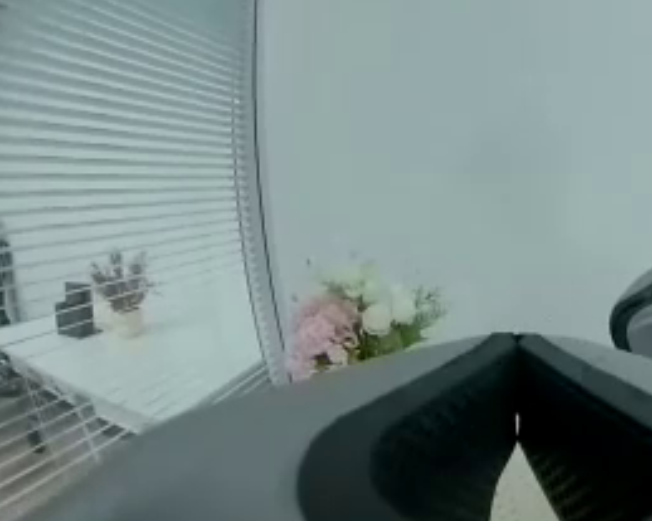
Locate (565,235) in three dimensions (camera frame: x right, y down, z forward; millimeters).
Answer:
(594, -39, 848)

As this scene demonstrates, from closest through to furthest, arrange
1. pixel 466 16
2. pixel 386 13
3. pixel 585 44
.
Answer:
pixel 585 44 < pixel 466 16 < pixel 386 13

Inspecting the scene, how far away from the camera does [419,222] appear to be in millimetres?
1036

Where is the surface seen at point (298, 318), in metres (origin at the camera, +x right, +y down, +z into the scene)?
(-0.036, 0.073, 0.532)

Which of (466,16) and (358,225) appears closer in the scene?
(466,16)

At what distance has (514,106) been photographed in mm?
832

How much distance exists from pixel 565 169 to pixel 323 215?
701 mm

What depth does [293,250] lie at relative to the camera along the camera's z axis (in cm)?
107.9

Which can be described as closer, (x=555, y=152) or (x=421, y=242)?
(x=555, y=152)

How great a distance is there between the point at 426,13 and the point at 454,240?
64.7cm

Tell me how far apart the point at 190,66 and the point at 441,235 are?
2.388ft

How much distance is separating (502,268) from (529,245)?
9.8 centimetres

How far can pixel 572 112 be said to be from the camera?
2.491 feet

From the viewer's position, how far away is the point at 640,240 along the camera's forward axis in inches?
29.52

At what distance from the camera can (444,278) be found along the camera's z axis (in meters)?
1.04

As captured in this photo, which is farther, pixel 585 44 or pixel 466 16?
pixel 466 16

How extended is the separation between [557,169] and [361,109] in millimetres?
578

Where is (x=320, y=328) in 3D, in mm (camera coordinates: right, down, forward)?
(-7, 79, 484)

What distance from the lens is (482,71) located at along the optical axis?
0.85m

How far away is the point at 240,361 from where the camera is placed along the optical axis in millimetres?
997

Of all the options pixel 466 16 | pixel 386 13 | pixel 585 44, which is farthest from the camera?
pixel 386 13

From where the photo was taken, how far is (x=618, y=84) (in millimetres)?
679

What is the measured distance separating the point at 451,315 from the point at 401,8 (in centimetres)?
89.3
